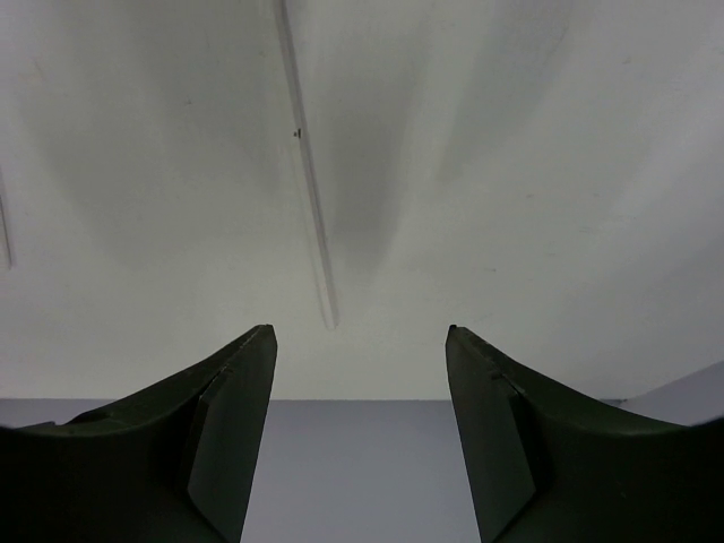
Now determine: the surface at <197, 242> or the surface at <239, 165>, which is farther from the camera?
The surface at <197, 242>
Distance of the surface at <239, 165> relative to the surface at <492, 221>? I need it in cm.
Roughly 10.9 cm
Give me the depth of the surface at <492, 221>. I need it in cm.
Roughly 19.5 cm
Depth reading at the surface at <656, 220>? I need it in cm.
Roughly 19.9 cm
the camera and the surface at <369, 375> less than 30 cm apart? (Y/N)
N
